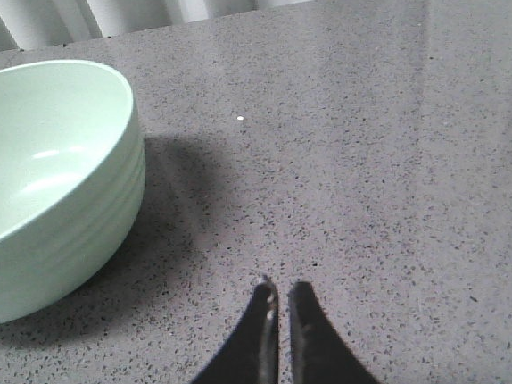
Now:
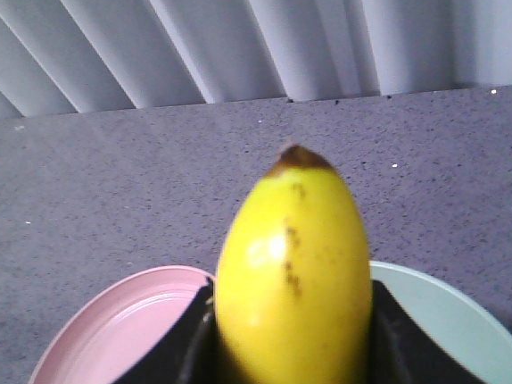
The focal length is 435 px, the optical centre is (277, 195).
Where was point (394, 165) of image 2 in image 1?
hidden
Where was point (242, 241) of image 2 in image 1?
out of view
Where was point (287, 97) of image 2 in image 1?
[18, 47]
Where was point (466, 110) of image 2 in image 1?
[166, 37]
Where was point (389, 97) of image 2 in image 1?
[111, 37]
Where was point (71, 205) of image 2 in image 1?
out of view
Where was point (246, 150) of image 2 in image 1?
out of view
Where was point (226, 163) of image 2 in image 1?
out of view
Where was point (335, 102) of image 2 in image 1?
[65, 45]
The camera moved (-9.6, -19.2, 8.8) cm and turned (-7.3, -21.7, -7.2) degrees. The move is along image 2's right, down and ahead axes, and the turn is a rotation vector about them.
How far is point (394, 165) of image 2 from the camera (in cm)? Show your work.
Same point in image 1: hidden, so can't triangulate
Depth ≈ 44.4 cm
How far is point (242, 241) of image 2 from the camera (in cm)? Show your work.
Same point in image 1: out of view, so can't triangulate
Depth ≈ 9.9 cm
